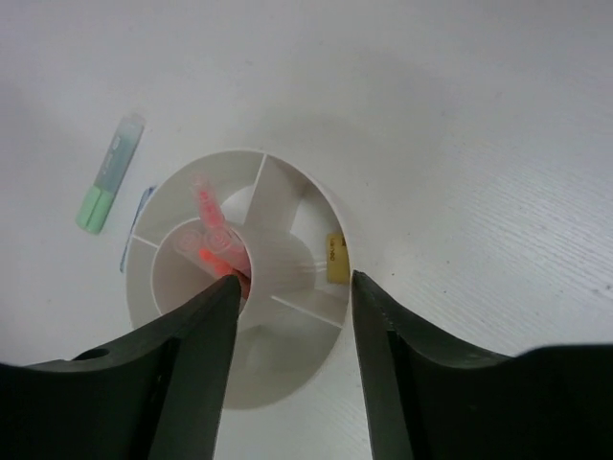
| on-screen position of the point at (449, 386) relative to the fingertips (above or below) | Below |
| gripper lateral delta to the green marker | Left: 192 millimeters |
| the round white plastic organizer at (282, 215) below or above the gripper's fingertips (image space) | Above |
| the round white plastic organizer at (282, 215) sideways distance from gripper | Left: 12 millimeters |
